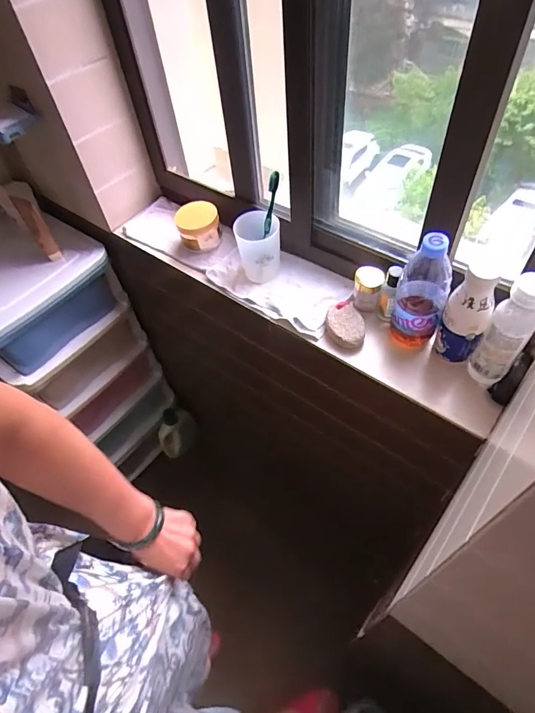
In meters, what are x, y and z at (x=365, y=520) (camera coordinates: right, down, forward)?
(0.327, 0.545, 1.424)

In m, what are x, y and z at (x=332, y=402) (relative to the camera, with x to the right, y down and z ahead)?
(0.123, 0.087, 0.812)

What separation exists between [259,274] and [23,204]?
51.7 cm

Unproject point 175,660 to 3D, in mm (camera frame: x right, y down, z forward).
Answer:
(-114, 379, 532)

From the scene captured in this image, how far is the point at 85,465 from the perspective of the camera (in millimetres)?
450

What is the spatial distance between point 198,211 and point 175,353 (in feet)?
1.759

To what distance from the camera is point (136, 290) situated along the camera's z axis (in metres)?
1.064

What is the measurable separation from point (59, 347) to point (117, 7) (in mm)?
694

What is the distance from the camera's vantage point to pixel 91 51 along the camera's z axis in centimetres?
72.1

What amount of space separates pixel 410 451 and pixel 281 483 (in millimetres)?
913

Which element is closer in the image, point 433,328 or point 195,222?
point 433,328

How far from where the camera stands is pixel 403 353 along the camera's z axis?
71.8cm

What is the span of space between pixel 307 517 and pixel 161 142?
126.5 centimetres

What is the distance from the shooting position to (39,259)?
1007mm

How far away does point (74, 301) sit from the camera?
1018 millimetres

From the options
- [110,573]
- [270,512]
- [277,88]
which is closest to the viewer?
[110,573]

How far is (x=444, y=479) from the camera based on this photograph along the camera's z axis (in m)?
0.722

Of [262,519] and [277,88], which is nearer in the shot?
[277,88]

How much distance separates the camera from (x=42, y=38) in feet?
2.206

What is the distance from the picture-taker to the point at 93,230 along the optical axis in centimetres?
98.2

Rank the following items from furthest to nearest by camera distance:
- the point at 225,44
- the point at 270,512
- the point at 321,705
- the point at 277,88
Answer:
the point at 270,512 → the point at 321,705 → the point at 277,88 → the point at 225,44

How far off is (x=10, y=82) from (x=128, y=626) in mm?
902

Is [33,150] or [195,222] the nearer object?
[195,222]
